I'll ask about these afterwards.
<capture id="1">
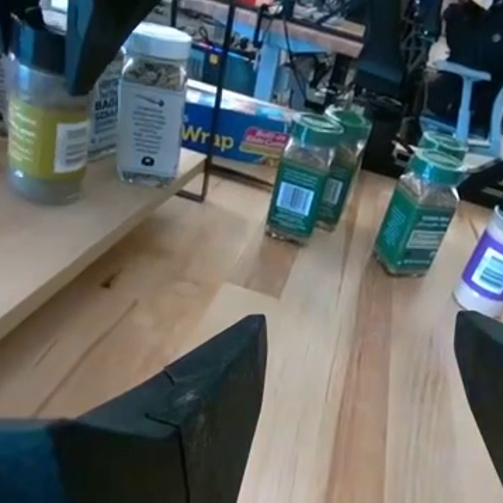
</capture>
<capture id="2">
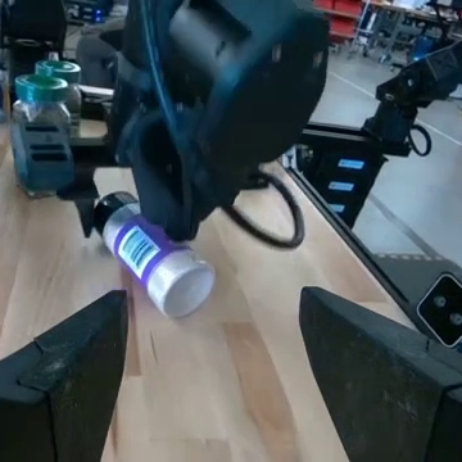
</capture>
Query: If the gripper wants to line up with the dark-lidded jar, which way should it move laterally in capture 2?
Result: left
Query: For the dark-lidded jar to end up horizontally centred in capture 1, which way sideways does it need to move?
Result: left
